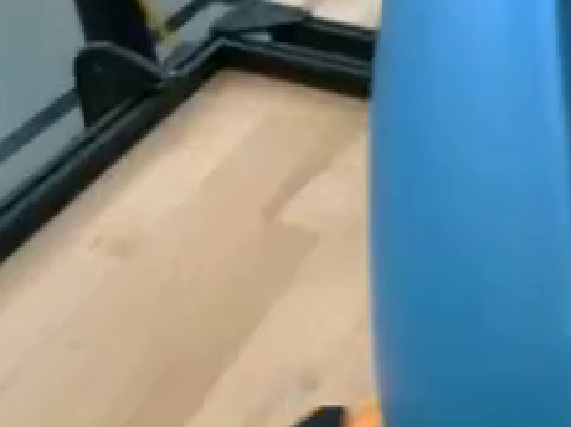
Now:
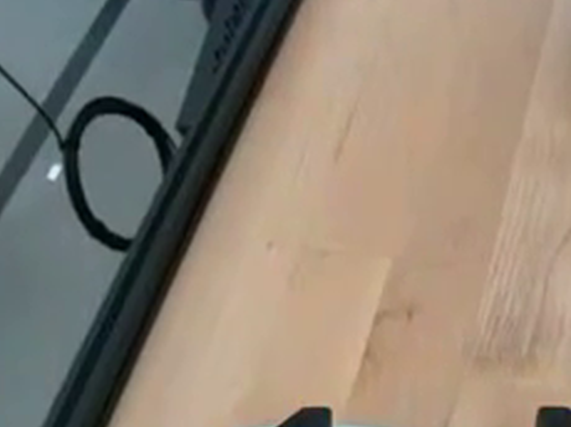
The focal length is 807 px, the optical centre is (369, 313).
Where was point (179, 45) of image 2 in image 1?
hidden
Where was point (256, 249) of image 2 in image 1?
out of view
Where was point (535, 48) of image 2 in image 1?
[223, 366]
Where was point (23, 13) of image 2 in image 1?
out of view
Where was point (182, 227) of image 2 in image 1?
out of view
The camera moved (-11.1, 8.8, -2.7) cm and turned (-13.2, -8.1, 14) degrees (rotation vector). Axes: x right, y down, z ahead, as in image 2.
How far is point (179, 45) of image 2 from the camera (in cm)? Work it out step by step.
Same point in image 1: hidden, so can't triangulate
Estimated depth: about 193.0 cm
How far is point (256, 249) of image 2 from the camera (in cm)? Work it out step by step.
Same point in image 1: out of view, so can't triangulate
Estimated depth: about 41.4 cm
